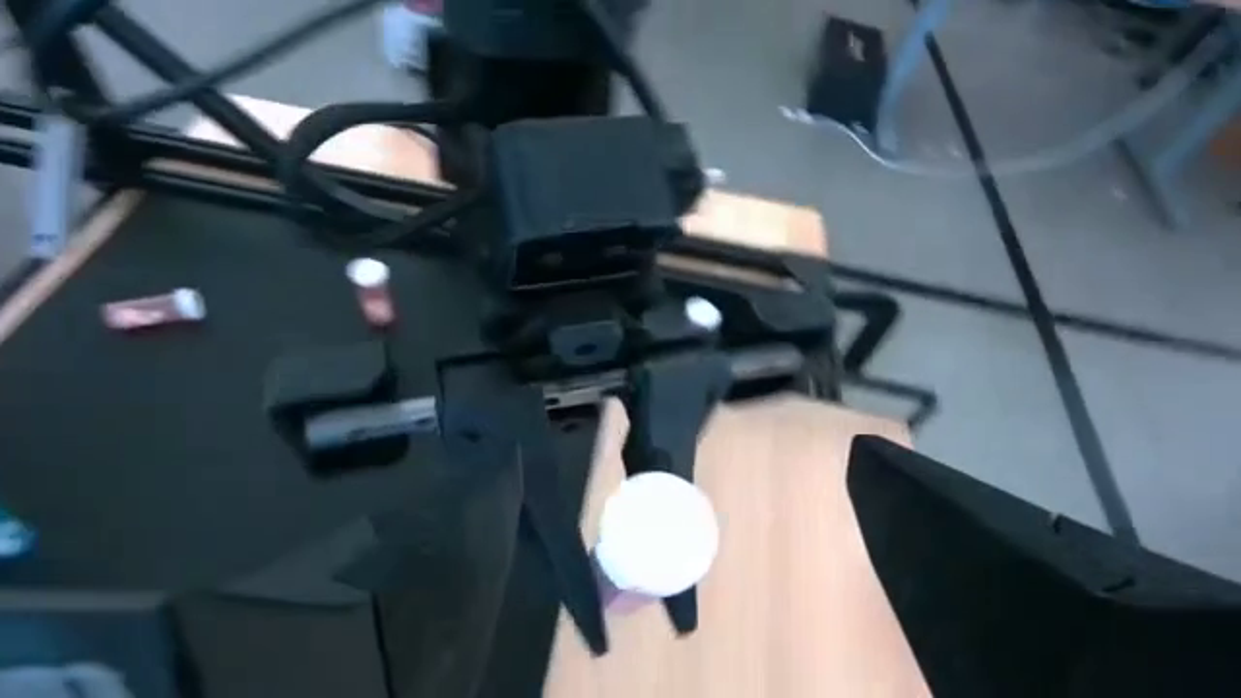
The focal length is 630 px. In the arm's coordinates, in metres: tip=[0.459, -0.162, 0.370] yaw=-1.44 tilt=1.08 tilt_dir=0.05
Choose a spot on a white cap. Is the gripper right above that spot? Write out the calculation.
White cap: pixel (656, 545)
Going straight down, the gripper lands at: (646, 547)
Gap right in the picture: about 0.002 m
Gap up in the picture: about 0.001 m
Picture right, in the arm's axes = (cos(yaw), sin(yaw)) = (cos(-1.44), sin(-1.44)) = (0.130, -0.991)
Picture up, in the arm's axes = (-sin(yaw), cos(yaw)) = (0.991, 0.130)
Move = gap right * picture right + gap up * picture up = 0.002 * (0.130, -0.991) + 0.001 * (0.991, 0.130) = (0.001, -0.002) m
New position = tip + move = (0.459, -0.162) + (0.001, -0.002) = (0.460, -0.164) m
Length of the move = sqrt(0.001^2 + (-0.002)^2) = 0.002 m
Lined up (within 0.02 m)? 0.002 < 0.02, so yes
